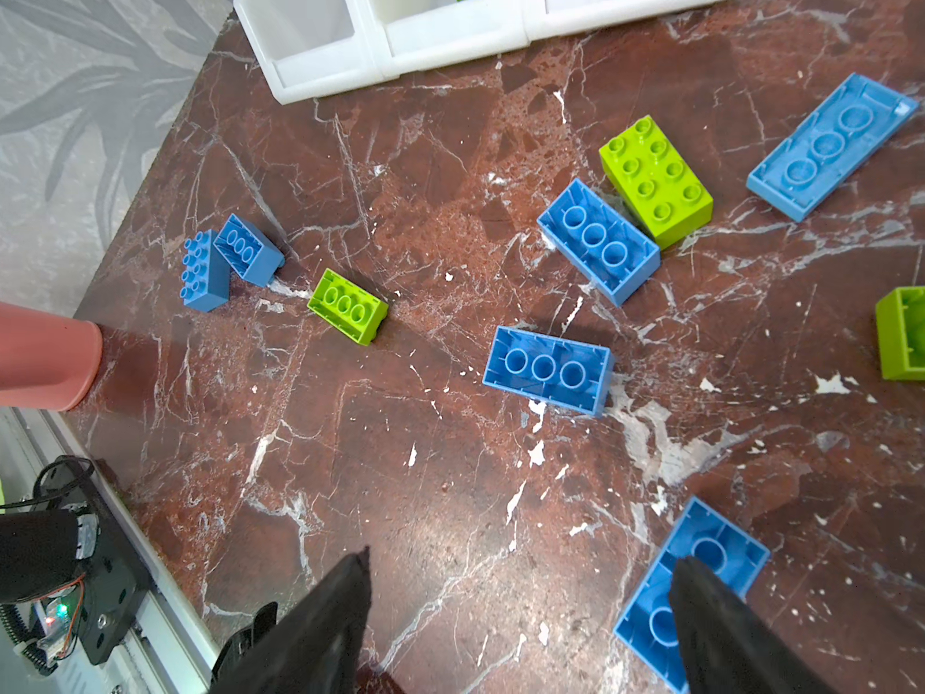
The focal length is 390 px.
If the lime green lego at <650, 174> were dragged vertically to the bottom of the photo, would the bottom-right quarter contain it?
Yes
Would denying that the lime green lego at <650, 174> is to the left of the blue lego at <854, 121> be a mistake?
Yes
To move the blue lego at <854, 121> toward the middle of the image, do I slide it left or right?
Left
